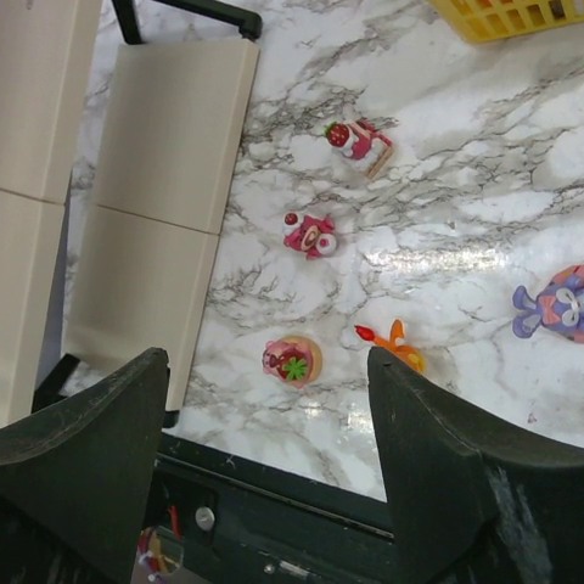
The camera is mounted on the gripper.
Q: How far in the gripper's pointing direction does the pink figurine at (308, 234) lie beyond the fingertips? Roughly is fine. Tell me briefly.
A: The pink figurine at (308, 234): 273 mm.
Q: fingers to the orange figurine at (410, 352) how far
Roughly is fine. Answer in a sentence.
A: That's about 312 mm.
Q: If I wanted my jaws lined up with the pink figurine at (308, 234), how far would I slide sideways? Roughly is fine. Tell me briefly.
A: About 31 mm to the right.
